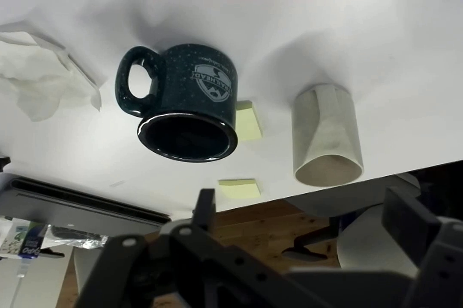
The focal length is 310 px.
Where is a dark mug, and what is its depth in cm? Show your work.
Pixel: (186, 108)
Endpoints: (118, 102), (235, 102)
Span in the image = 235 - 118 = 117 px
Actual span ~ 11.3 cm
Distance from the camera = focal length * actual span / span in the image = 310 * 11.3 / 117 = 29.9 cm
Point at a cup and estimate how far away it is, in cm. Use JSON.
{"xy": [325, 133], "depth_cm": 32.7}
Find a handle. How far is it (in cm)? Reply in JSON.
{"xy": [140, 56], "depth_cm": 31.3}
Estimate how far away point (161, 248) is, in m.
0.112
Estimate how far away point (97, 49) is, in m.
0.337
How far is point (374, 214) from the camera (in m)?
1.396
